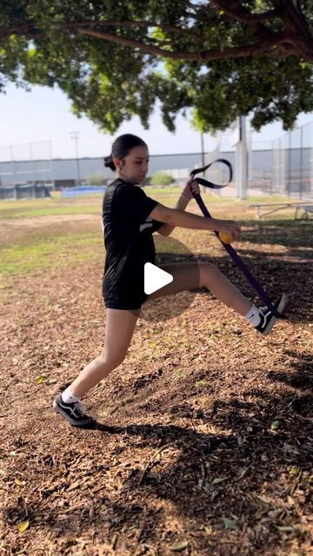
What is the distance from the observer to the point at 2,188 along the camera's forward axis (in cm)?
5294

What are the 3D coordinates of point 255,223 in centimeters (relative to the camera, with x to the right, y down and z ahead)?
(304, -167, 1582)

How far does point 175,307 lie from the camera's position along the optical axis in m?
5.75

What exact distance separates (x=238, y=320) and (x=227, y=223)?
8.03 feet

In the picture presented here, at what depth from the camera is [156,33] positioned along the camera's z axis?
1208 centimetres

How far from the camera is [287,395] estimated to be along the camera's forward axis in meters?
3.45

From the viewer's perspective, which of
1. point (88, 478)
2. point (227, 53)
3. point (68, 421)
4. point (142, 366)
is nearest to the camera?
point (88, 478)

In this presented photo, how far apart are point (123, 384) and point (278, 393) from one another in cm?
121

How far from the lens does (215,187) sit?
142 inches

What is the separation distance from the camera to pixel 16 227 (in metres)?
20.5

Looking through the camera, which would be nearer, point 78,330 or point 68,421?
point 68,421

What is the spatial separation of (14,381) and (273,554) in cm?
282

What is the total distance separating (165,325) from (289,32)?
6.67 metres

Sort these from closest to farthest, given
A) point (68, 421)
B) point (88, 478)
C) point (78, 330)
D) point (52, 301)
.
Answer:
point (88, 478), point (68, 421), point (78, 330), point (52, 301)

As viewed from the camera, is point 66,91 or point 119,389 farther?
point 66,91

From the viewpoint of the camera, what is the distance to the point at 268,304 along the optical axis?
3504mm

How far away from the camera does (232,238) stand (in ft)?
9.62

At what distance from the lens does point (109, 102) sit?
53.5 ft

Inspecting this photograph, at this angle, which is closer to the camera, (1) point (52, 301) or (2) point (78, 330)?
(2) point (78, 330)

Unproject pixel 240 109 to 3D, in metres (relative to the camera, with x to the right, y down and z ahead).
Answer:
(2.34, -4.73, 14.38)

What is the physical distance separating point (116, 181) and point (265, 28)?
8560mm

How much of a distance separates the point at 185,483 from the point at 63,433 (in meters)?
1.04

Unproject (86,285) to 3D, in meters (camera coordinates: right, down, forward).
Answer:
(-1.11, 0.12, 8.14)
